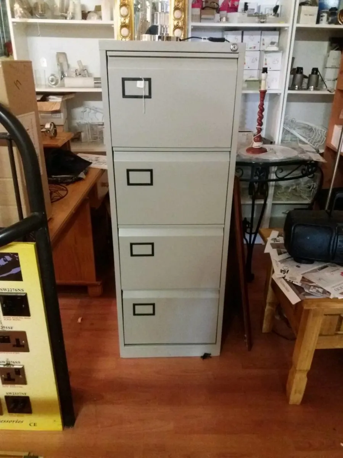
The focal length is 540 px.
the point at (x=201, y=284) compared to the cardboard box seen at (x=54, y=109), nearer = the point at (x=201, y=284)
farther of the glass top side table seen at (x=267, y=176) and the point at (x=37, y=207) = the glass top side table seen at (x=267, y=176)
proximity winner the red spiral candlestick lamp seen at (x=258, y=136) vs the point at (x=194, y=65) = the point at (x=194, y=65)
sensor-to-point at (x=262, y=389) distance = 200 centimetres
